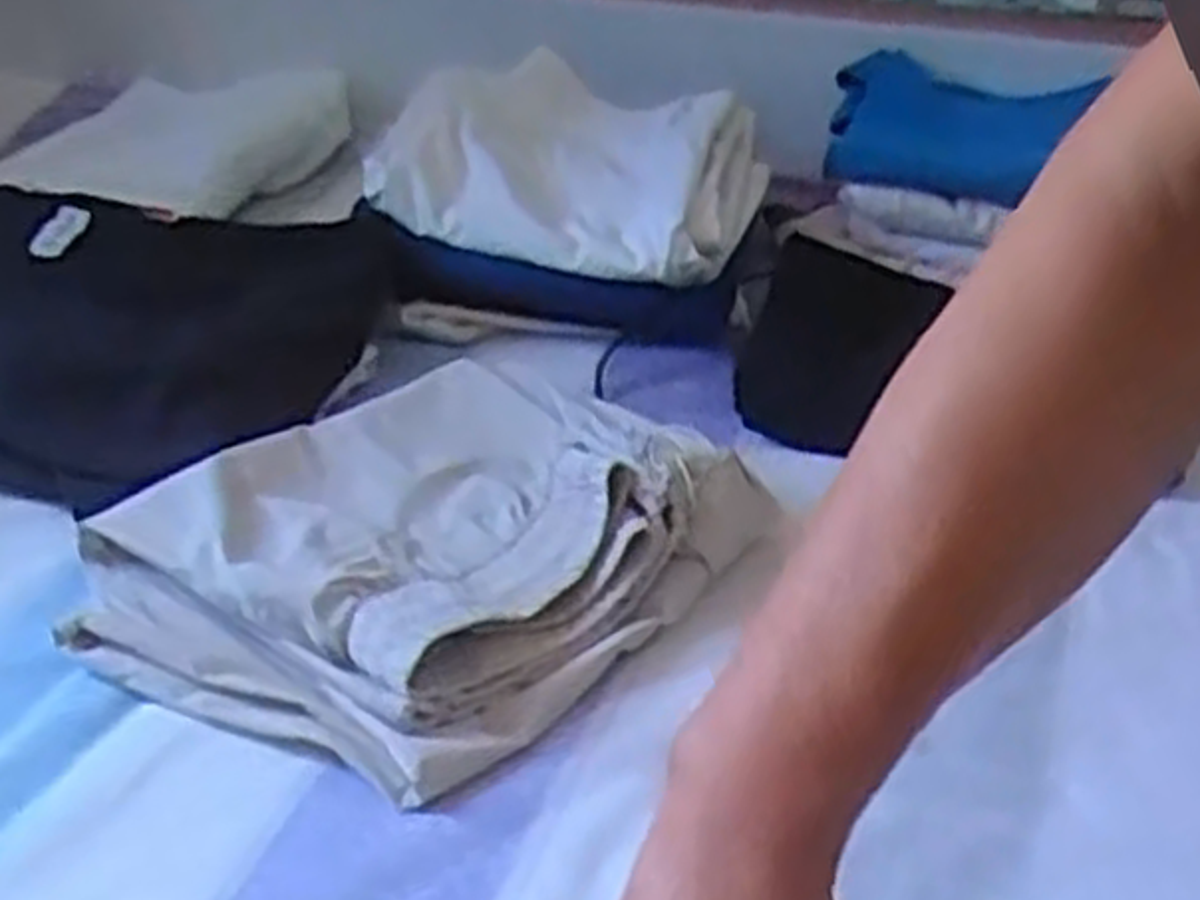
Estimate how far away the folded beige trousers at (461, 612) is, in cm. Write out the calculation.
Edges: (59, 643), (779, 511)
Real size ≈ 37.5 cm
Apparent size = √((779 − 59)² + (643 − 511)²) = 732 px
Focal length ≈ 1410 px
Depth = focal length × real size / apparent size = 1410 × 37.5 / 732 = 72.2 cm
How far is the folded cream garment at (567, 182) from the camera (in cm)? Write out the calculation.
Edges: (388, 128), (757, 212)
Real size ≈ 26.2 cm
Apparent size = √((757 − 388)² + (212 − 128)²) = 378 px
Depth = focal length × real size / apparent size = 1410 × 26.2 / 378 = 97.7 cm
